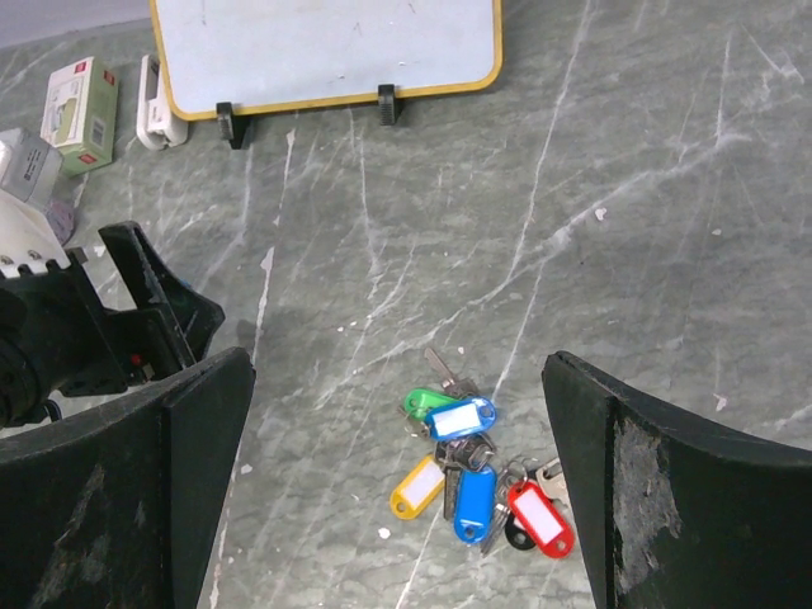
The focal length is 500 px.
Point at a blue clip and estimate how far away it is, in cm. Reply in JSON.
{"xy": [477, 485], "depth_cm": 31.6}
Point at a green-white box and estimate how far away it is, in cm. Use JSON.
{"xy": [83, 89], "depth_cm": 48.3}
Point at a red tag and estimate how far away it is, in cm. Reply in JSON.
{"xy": [548, 529], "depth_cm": 29.8}
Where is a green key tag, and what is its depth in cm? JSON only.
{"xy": [421, 400], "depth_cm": 34.2}
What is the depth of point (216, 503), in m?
0.13
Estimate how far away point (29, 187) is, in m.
0.25
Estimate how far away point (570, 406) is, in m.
0.13
